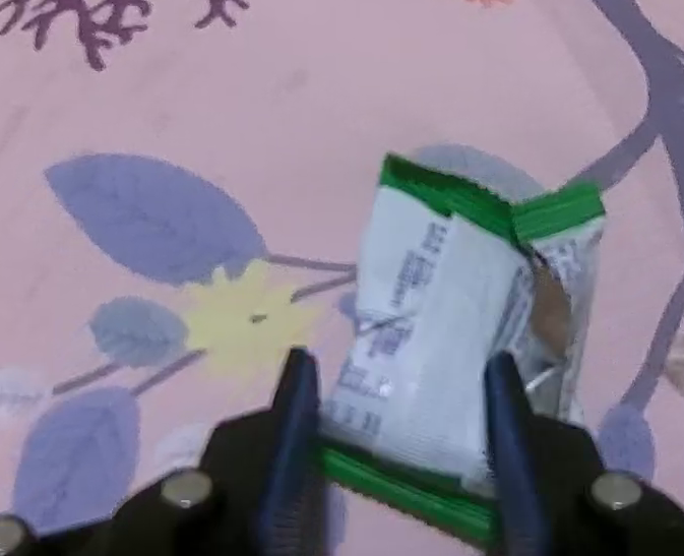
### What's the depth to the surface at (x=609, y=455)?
0.143 m

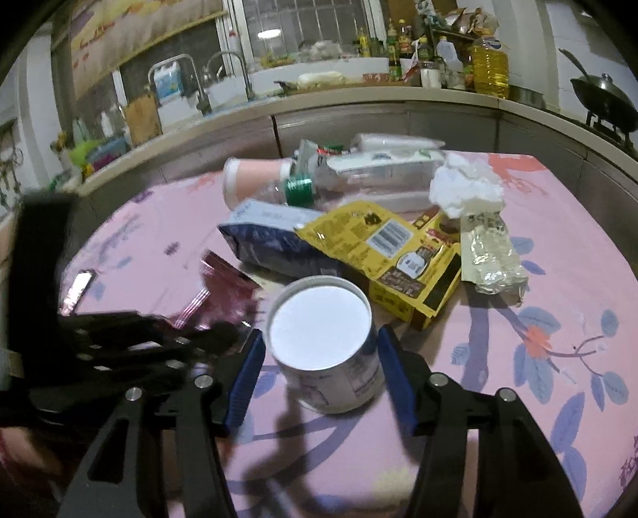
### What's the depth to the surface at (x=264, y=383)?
0.145 m

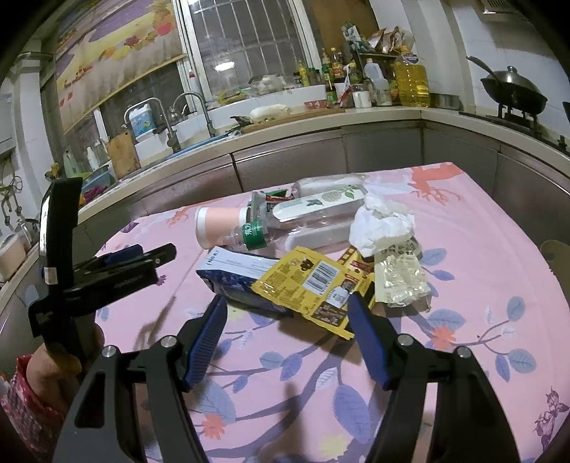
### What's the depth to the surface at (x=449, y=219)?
0.271 m

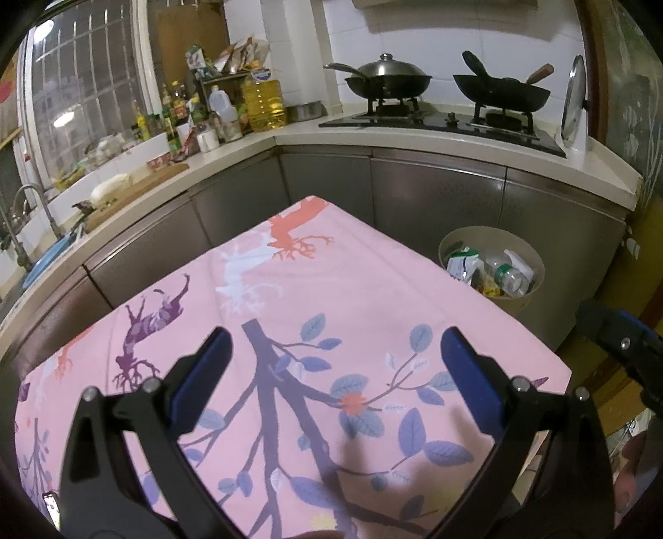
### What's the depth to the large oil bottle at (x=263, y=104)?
0.933 m

